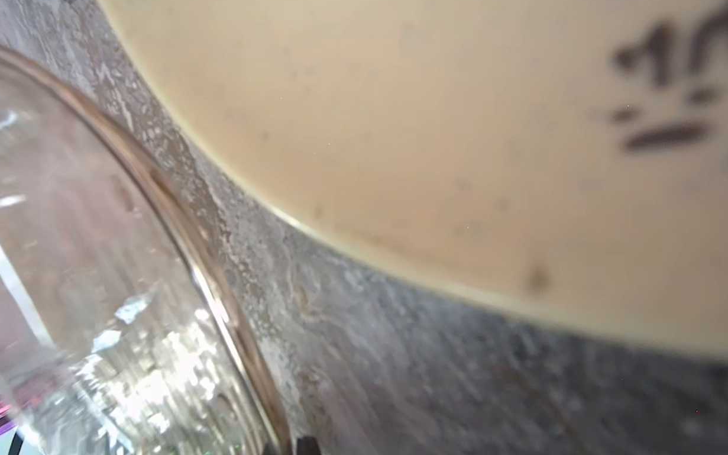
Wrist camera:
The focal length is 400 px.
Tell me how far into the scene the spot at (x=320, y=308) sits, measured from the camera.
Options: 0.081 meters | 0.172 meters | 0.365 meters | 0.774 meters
0.081 meters
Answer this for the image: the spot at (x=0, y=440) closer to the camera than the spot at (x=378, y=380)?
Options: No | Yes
No
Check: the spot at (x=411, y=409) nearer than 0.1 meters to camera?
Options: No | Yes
Yes
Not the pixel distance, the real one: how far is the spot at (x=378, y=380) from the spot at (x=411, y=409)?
0.007 meters
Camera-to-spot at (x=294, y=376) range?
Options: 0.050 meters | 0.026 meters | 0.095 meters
0.095 meters
